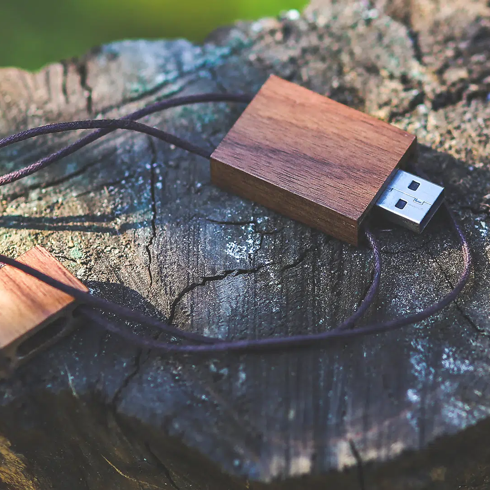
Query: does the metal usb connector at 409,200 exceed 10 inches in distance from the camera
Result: no
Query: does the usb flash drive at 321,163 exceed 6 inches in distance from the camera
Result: yes
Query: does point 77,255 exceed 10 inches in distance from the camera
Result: no
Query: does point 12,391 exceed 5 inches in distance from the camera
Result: yes
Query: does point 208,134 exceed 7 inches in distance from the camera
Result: yes
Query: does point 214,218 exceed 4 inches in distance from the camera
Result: yes
